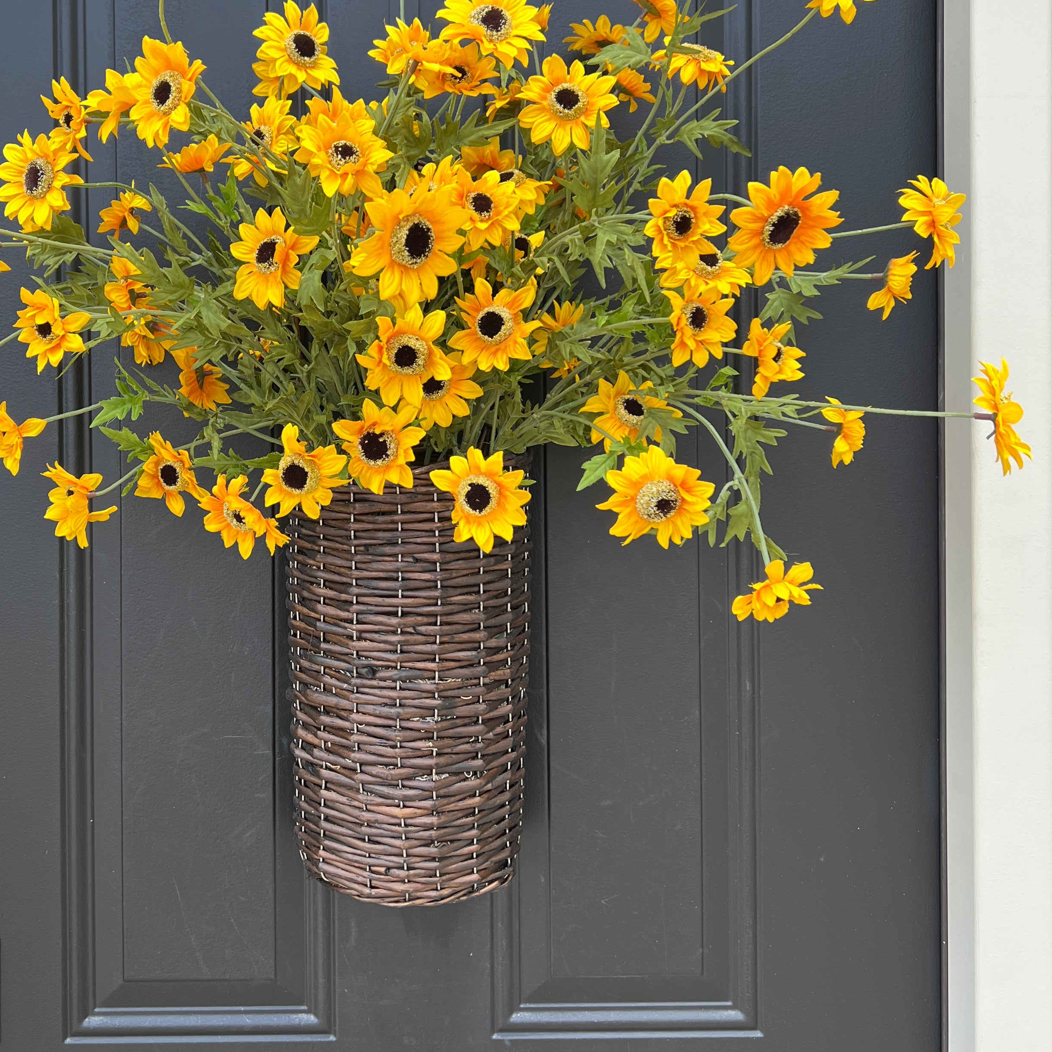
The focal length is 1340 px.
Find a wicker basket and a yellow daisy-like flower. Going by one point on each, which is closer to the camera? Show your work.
Wicker basket: at (406, 697), depth ≈ 106.0 cm
Yellow daisy-like flower: at (411, 240), depth ≈ 92.2 cm
Compare the depths: 92.2 < 106.0
Answer: yellow daisy-like flower
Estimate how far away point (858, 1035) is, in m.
1.288
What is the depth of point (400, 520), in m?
1.054
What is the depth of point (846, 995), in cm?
128.8
